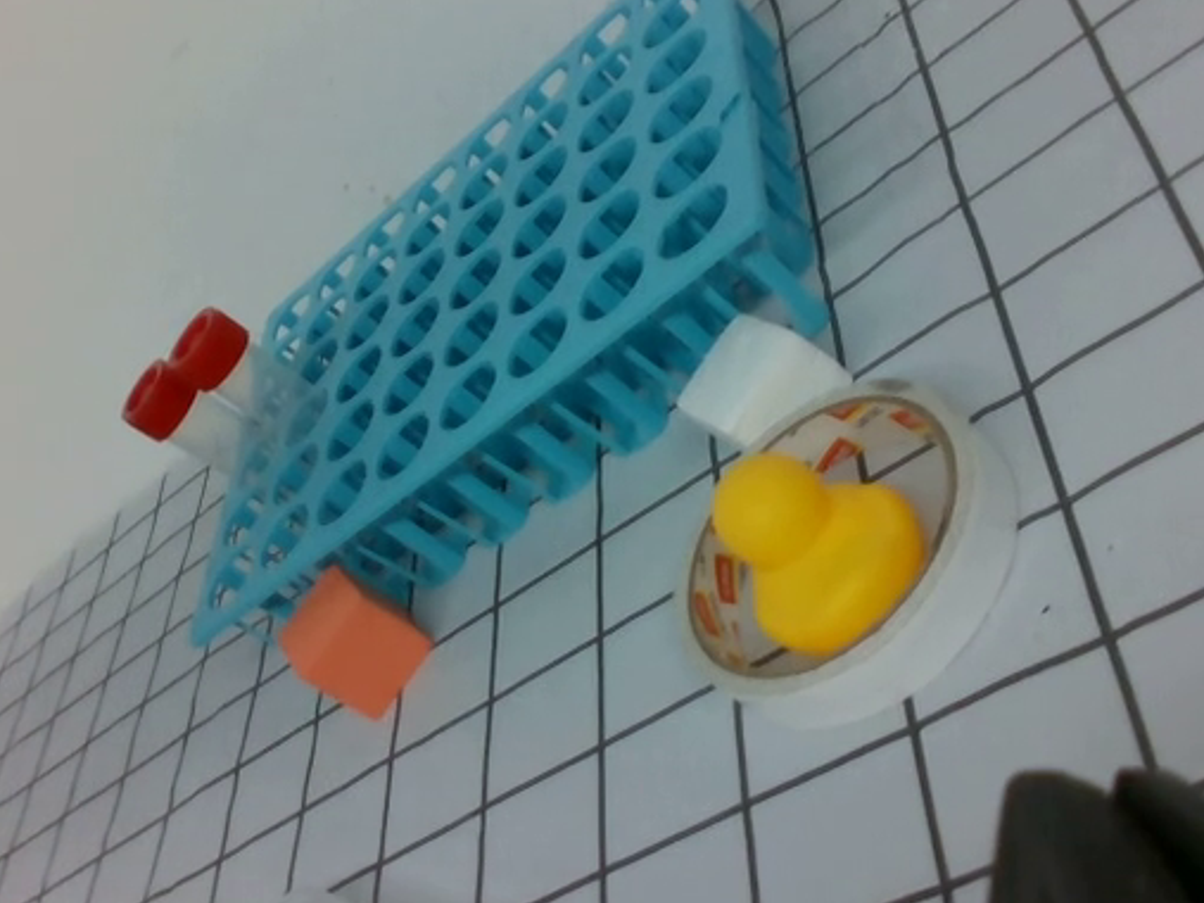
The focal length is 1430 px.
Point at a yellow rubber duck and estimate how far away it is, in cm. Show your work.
Pixel: (832, 554)
Edges: (785, 456), (866, 631)
Size in the image = sqrt((866 - 785)^2 + (631 - 456)^2) = 193 px
Actual size ≈ 4.6 cm
Distance from the camera = focal length * actual size / size in the image = 1430 * 4.6 / 193 = 34.1 cm
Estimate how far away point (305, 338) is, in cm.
60.6
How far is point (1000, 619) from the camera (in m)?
0.325
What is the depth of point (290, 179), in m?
0.681
